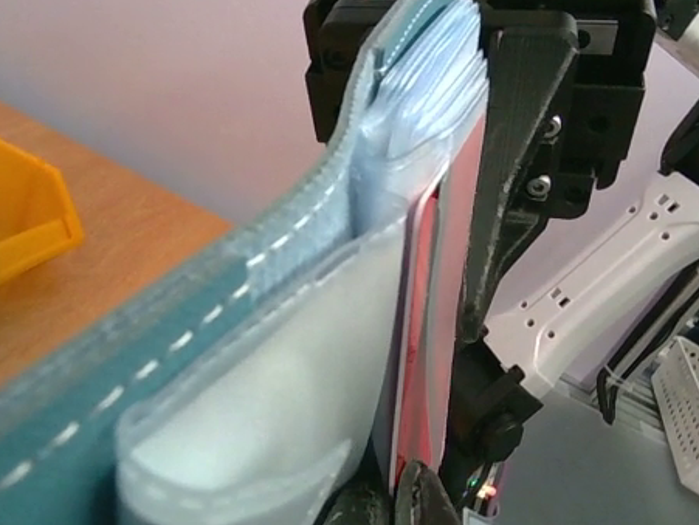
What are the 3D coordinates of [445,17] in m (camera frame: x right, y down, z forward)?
(0.017, -0.042, 0.106)

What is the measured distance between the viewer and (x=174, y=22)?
71.3cm

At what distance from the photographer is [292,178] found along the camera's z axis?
0.760 metres

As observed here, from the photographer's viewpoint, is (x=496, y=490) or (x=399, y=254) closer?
(x=399, y=254)

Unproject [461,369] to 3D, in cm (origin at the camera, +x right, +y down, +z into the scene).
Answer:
(8.8, 8.4, 46.8)

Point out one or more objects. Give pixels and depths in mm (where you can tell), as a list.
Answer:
- red card (423, 339): 99 mm
- holder (253, 432)

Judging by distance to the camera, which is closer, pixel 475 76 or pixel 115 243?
pixel 475 76

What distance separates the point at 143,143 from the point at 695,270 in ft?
2.301

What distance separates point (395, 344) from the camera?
3.50 inches

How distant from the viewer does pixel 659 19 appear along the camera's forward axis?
25.3 centimetres

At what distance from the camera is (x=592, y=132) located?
0.601ft

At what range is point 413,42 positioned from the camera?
10.0 centimetres

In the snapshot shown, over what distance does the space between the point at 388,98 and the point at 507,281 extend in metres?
0.715

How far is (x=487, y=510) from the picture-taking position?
53.4 cm

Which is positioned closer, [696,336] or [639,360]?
[639,360]

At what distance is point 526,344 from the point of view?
45.4 cm

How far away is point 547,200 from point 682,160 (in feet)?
1.028

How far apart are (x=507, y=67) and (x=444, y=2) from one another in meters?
0.049
